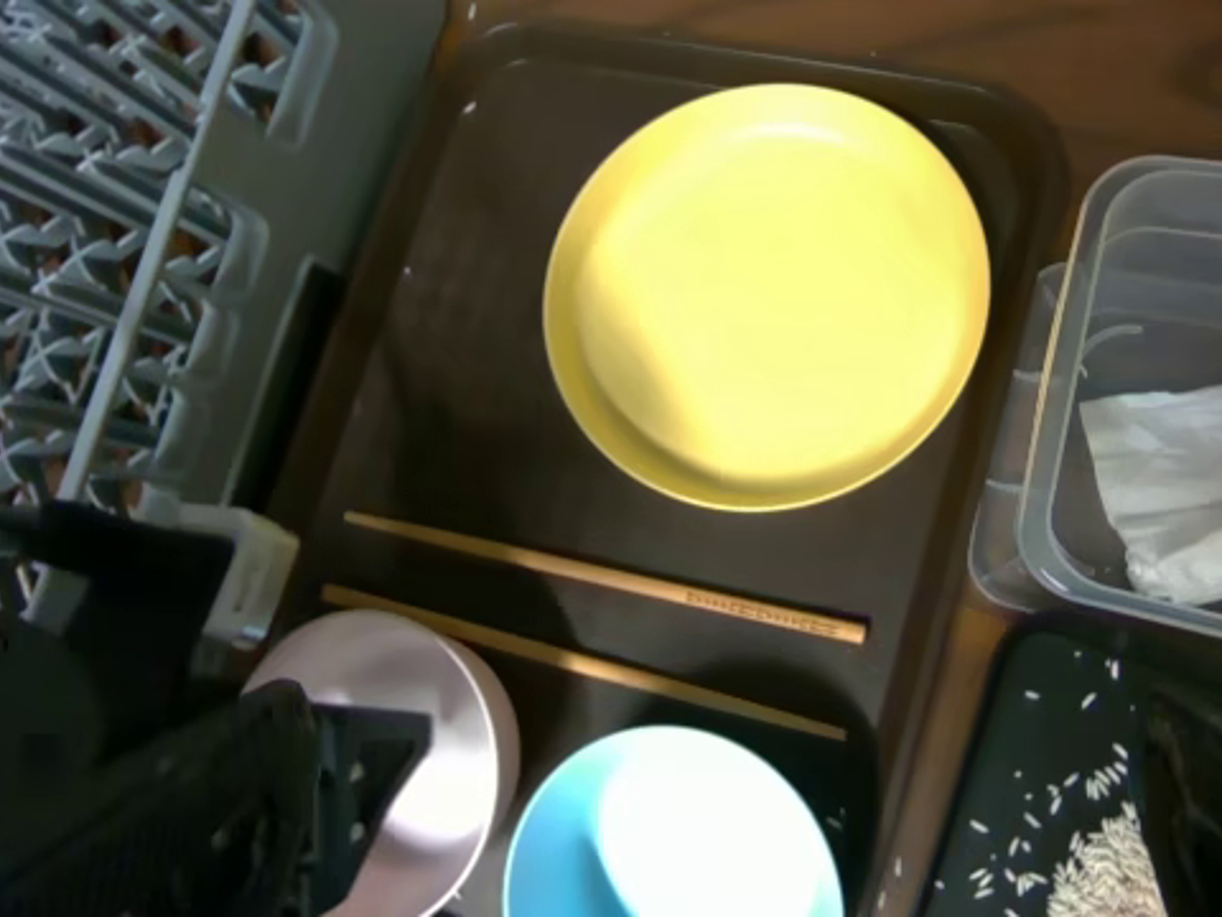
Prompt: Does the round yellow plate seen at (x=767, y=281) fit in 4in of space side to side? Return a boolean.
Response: False

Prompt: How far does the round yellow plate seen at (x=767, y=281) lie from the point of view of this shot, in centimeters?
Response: 36.1cm

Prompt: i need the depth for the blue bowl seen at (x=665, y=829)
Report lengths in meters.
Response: 0.322m

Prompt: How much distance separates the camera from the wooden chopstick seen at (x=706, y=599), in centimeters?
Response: 34.3cm

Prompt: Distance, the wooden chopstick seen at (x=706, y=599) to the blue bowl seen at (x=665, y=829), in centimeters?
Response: 9.0cm

